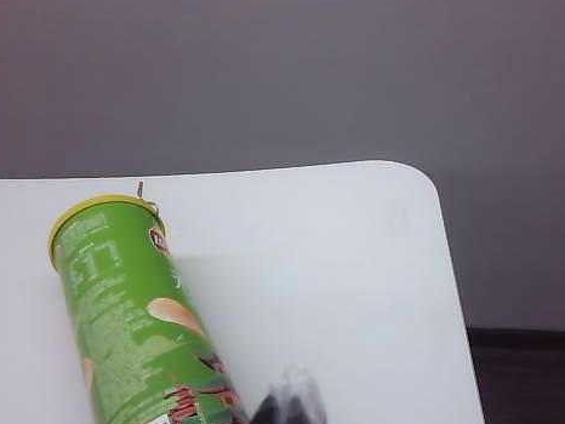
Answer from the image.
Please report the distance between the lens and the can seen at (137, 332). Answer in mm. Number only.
276
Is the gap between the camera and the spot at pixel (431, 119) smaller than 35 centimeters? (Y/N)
N.
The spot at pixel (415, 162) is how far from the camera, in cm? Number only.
84.4
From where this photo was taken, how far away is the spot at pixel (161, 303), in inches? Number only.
11.5
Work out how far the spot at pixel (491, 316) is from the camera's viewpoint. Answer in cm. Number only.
107.8
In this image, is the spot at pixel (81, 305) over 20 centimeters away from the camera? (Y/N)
Y.
